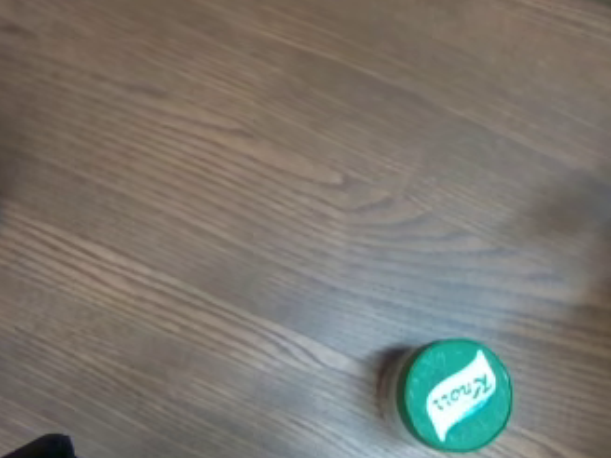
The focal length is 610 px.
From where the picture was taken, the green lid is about 13.7 in away.
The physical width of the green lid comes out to 2.6 in.
